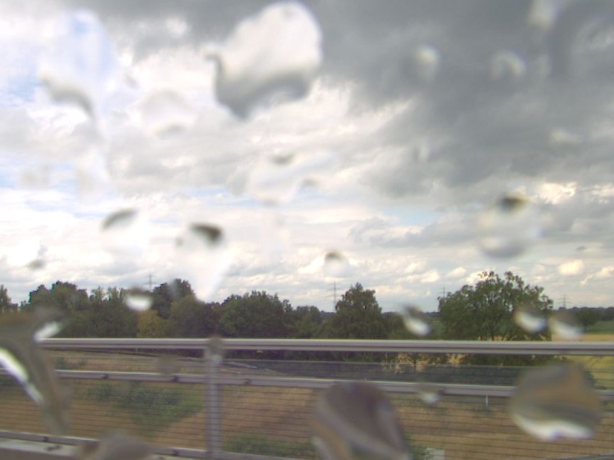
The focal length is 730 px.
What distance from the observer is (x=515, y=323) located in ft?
258

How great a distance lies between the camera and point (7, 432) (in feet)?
14.9

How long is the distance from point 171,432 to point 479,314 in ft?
120

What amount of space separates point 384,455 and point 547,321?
144 ft

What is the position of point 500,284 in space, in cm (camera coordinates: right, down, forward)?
(2075, 589, 8291)

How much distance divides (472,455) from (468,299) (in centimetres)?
3344

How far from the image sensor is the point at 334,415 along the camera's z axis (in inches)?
2706

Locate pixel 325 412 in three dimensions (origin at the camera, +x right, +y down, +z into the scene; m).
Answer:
(1.76, 16.91, 69.63)

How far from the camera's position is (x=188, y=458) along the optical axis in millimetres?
42608

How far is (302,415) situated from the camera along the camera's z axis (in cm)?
6891

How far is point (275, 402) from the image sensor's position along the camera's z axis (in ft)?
238

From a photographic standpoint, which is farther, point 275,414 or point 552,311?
point 552,311

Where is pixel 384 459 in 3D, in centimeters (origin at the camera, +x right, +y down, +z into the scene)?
(428, 1232, 4039)

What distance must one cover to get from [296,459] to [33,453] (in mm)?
17916

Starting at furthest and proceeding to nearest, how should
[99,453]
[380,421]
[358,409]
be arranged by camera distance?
[358,409]
[380,421]
[99,453]

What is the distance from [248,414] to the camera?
67636 mm

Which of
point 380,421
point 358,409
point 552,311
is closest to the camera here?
point 380,421

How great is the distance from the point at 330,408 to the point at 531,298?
25.4 meters

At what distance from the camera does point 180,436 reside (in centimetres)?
5529

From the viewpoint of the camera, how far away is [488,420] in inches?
2633

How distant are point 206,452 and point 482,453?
19.6 metres

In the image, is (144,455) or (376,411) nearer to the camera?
(144,455)

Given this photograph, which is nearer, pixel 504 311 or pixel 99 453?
pixel 99 453
